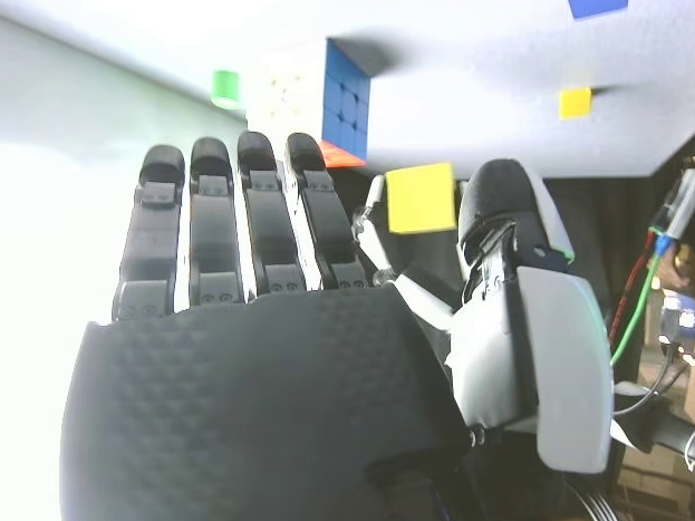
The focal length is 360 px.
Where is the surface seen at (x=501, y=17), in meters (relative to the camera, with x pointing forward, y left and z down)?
(0.307, -0.134, -0.212)

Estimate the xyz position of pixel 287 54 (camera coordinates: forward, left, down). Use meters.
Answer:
(0.374, 0.062, -0.213)

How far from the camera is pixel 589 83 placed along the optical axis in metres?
0.407

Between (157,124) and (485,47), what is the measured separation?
0.411m

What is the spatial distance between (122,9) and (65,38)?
0.108 m

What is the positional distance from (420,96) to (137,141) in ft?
1.215

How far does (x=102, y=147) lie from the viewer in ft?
1.370

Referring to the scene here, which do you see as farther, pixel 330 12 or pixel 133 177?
pixel 133 177

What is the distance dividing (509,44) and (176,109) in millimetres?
426

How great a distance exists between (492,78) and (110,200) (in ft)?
1.562

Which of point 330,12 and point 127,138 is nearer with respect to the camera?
point 330,12

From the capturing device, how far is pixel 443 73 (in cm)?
41.4

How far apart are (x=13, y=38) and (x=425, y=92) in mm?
453

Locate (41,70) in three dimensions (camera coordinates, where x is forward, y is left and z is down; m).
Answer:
(0.365, 0.322, -0.201)

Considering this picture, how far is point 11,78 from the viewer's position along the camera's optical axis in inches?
13.53

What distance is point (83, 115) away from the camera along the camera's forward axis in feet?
1.310

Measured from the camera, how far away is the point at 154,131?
47.3 centimetres

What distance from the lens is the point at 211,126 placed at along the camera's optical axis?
0.555 metres

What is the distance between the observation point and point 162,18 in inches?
13.27

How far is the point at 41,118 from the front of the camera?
366 mm
